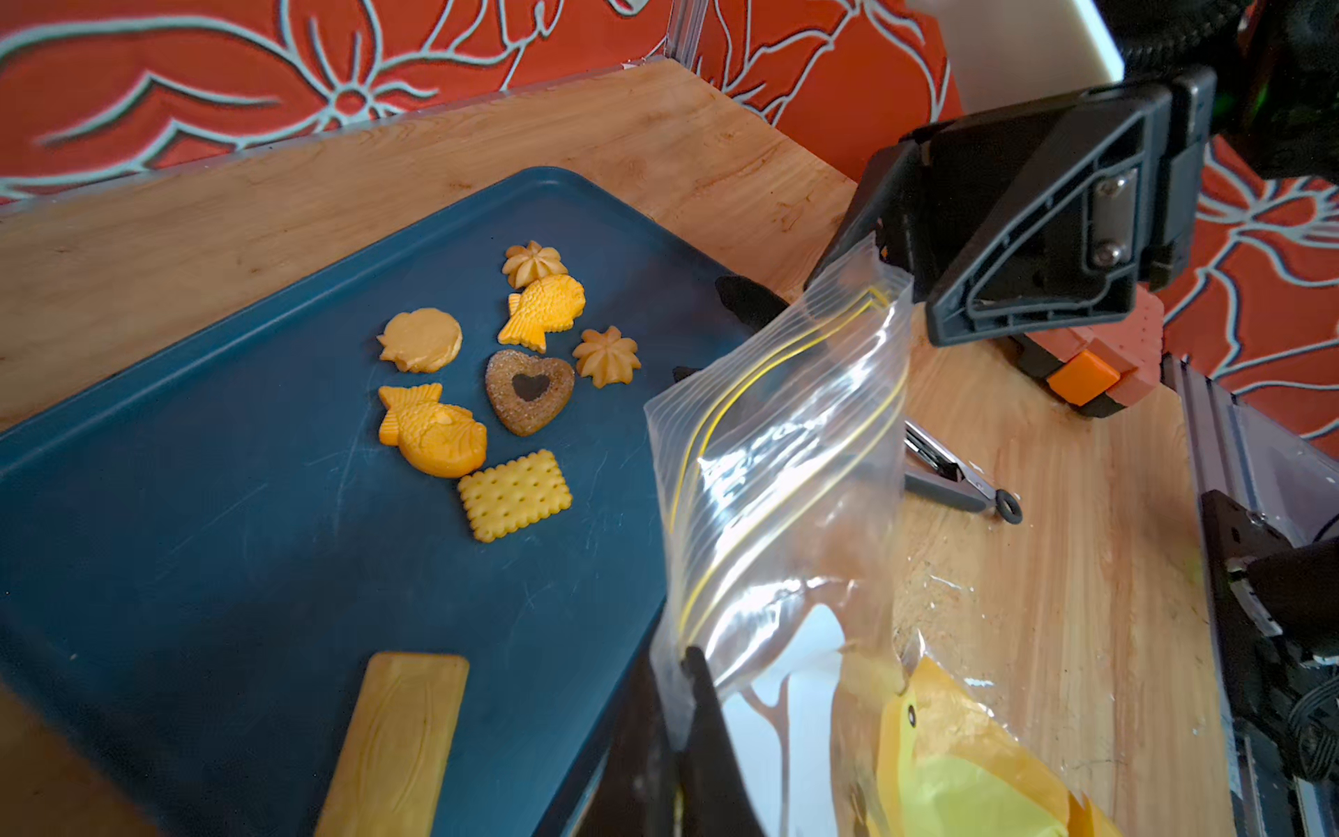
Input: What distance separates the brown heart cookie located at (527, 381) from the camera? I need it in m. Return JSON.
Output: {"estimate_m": 0.266}
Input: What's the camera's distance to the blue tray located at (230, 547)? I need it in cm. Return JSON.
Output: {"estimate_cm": 19.5}
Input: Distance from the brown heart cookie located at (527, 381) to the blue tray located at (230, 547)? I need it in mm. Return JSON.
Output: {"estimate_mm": 141}
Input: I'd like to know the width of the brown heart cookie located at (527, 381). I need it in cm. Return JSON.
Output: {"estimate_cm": 4.5}
